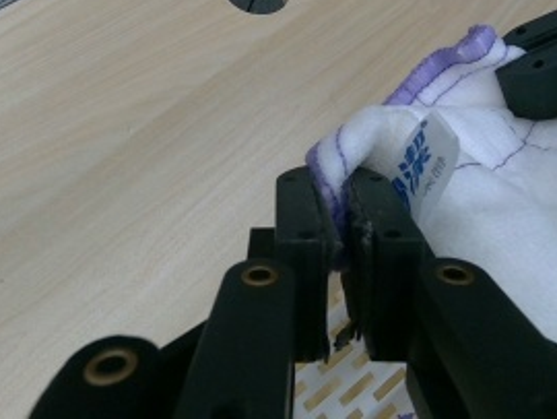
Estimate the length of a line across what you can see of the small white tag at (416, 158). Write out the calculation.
Actual size ≈ 1.4 cm
Edge pixels: (400, 145), (446, 184)
Size in pixels = sqrt((446 - 400)^2 + (184 - 145)^2) = 60 px
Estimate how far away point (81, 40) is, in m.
0.279
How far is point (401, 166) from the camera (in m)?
0.099
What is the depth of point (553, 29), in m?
0.134
